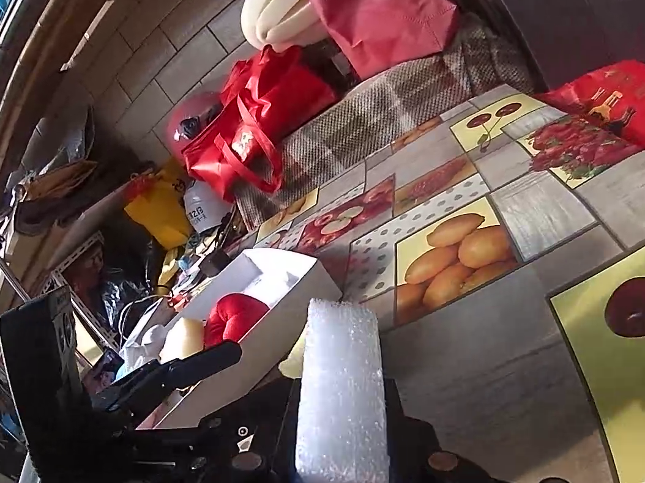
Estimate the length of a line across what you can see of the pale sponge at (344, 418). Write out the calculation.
Actual span ≈ 2.3 cm
Edge pixels: (298, 418), (385, 418)
Apparent span = 385 - 298 = 87 px
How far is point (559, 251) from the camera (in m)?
0.20
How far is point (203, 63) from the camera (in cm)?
100.1
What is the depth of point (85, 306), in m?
1.15
